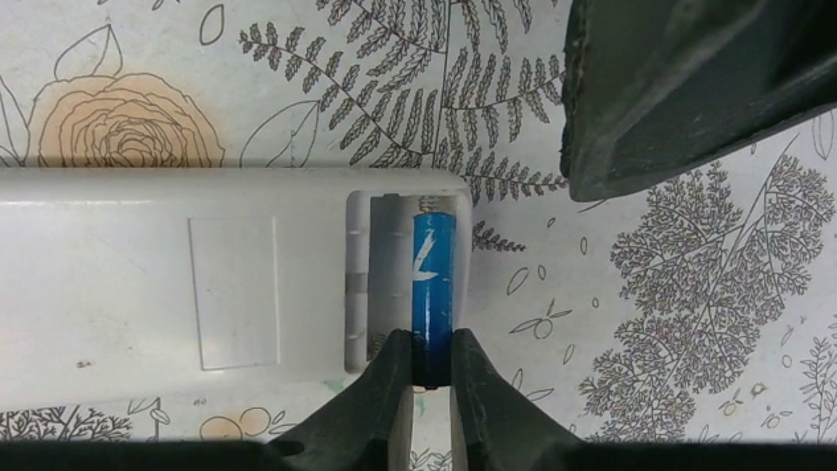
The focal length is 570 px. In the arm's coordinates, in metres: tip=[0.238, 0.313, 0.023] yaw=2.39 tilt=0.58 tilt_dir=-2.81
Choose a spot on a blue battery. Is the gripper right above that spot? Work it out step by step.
Blue battery: at (434, 225)
Where the gripper would land: (411, 311)
Offset right in the picture ~ 0.001 m
Offset up in the picture ~ 0.031 m
Picture right, in the arm's axes = (cos(yaw), sin(yaw)) = (cos(2.39), sin(2.39)) = (-0.731, 0.683)
Picture up, in the arm's axes = (-sin(yaw), cos(yaw)) = (-0.683, -0.731)
Move = offset right * picture right + offset up * picture up = 0.001 * (-0.731, 0.683) + 0.031 * (-0.683, -0.731) = (-0.022, -0.022) m
Target = tip + move = (0.238, 0.313) + (-0.022, -0.022) = (0.216, 0.291) m
Length of the move = sqrt((-0.022)**2 + (-0.022)**2) = 0.031 m
Lined up (within 0.02 m)? 0.031 >= 0.02, so no
